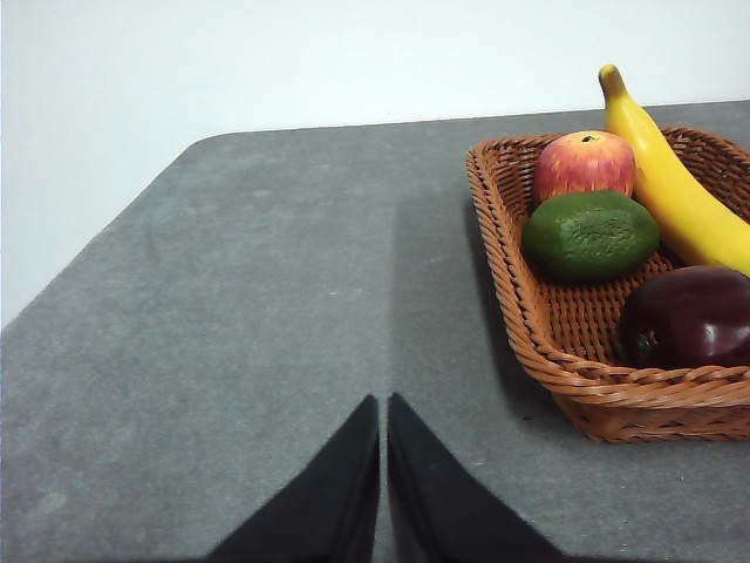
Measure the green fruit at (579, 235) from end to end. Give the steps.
Actual size ≈ 8.1 cm
Edges: (523, 235), (659, 235)
Size in the image = 659 − 523 = 136 px
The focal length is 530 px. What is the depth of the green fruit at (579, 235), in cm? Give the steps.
Distance = focal length × actual size ÷ size in the image = 530 × 8.1 ÷ 136 = 31.6 cm
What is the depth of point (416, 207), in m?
0.485
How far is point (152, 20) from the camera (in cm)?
65.1
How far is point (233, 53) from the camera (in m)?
0.668
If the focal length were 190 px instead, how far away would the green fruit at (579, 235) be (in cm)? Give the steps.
Distance = focal length × actual size ÷ size in the image = 190 × 8.1 ÷ 136 = 11.3 cm
